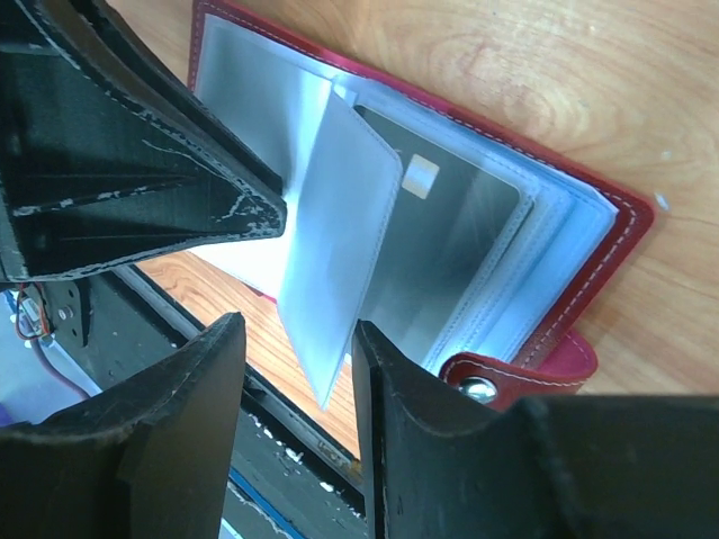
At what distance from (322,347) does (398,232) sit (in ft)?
0.142

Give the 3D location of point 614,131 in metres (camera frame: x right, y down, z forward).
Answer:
(0.060, -0.033, 0.119)

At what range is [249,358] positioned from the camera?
24.1 cm

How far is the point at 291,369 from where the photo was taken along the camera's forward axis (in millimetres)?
225

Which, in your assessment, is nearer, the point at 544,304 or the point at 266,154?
the point at 544,304

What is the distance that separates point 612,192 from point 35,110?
14.2cm

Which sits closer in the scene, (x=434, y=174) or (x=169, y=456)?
(x=169, y=456)

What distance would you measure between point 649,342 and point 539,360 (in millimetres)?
28

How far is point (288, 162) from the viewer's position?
0.167 meters

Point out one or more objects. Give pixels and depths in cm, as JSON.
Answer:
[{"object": "desk", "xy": [631, 68], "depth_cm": 11.3}, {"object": "open red card holder", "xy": [621, 226], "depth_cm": 12.2}, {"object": "floppy sleeve", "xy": [339, 213], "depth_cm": 13.8}]

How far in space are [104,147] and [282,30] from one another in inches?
2.79

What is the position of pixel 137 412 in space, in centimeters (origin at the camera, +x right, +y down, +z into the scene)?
(-3.5, 2.2, 7.2)

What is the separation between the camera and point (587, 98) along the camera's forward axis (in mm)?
119

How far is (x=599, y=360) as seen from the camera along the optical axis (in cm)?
14.3

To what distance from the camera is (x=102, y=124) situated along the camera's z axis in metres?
0.118

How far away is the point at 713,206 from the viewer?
115mm

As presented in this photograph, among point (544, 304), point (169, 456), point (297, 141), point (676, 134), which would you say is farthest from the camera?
point (297, 141)

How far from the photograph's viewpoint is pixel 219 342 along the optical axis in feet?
0.367
